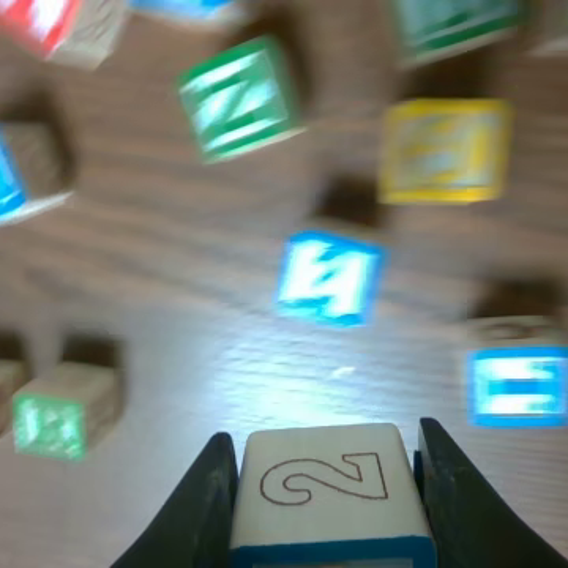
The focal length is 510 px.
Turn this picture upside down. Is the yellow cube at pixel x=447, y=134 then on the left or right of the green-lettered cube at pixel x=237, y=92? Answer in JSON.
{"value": "left"}
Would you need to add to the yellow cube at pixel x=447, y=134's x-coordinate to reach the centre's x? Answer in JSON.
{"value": "no"}
